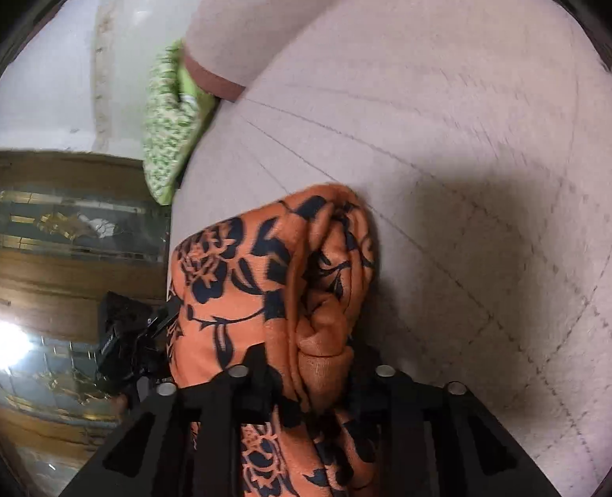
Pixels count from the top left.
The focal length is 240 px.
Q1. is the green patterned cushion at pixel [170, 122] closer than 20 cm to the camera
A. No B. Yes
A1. A

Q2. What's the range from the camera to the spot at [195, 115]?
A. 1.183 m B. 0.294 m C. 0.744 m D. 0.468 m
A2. D

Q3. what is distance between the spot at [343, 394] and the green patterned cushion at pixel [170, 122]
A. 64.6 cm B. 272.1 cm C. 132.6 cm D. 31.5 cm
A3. A

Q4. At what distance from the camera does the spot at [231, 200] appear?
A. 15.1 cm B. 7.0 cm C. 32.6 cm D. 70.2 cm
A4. C

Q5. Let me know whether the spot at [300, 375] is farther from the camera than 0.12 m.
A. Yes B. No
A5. B

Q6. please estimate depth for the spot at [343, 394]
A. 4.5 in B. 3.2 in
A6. B

